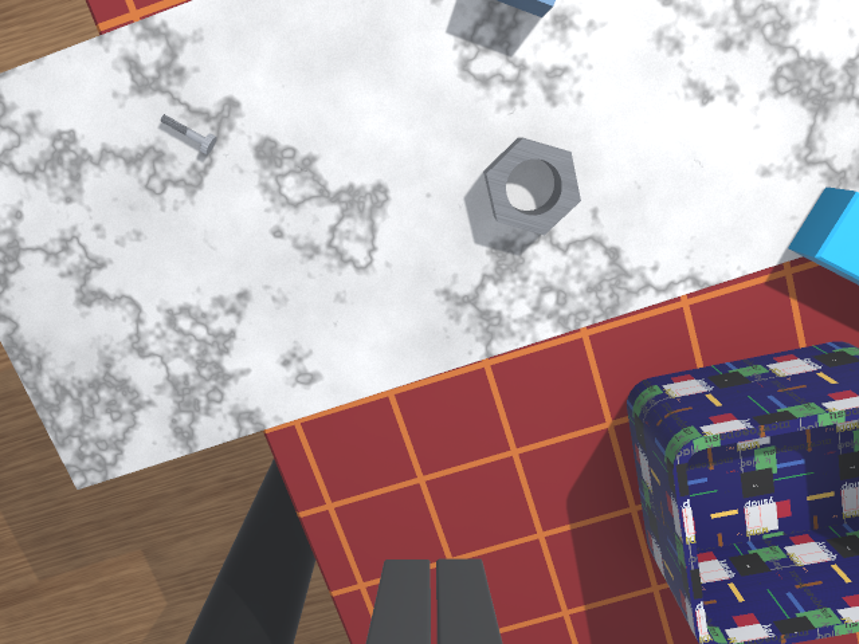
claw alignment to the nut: right by 5.8 cm, then up by 3.1 cm
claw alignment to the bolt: left by 10.9 cm, then up by 6.0 cm
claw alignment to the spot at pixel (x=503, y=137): right by 3.4 cm, then up by 5.8 cm
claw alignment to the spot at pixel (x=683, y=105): right by 11.7 cm, then up by 7.3 cm
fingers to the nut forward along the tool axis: 24.3 cm
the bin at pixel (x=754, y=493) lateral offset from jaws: right by 17.2 cm
